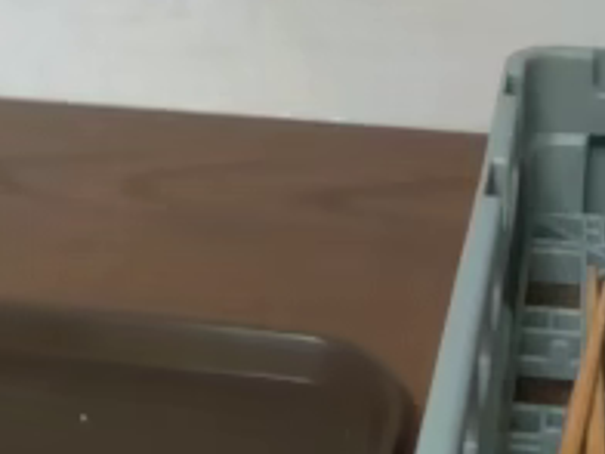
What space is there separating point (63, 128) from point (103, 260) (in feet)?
0.57

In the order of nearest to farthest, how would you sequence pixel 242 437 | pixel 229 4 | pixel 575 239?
1. pixel 242 437
2. pixel 575 239
3. pixel 229 4

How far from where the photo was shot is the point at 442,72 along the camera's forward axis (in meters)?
0.60

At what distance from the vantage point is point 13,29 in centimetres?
67.1

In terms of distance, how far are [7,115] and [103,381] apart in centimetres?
30.5

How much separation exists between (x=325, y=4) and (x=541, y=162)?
0.663 ft

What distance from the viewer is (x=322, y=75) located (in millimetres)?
624

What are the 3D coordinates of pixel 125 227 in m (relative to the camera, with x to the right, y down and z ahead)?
(-0.087, 0.000, 0.526)

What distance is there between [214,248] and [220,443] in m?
0.15

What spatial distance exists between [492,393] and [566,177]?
0.20m

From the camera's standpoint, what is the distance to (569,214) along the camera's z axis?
0.46 metres

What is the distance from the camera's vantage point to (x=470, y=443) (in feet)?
0.79

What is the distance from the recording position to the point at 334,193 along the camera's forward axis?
54.9 centimetres

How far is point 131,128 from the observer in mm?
640

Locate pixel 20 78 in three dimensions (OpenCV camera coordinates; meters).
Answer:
(-0.179, -0.096, 0.686)

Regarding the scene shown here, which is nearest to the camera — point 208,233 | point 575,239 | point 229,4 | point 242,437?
point 242,437

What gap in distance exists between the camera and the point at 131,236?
0.52 m

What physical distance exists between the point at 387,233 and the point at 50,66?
28.5 cm

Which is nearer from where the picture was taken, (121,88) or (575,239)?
(575,239)

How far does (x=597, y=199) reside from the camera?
459mm

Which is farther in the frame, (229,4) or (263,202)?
(229,4)

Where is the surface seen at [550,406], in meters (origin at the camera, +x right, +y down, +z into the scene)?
(0.092, 0.066, 0.360)
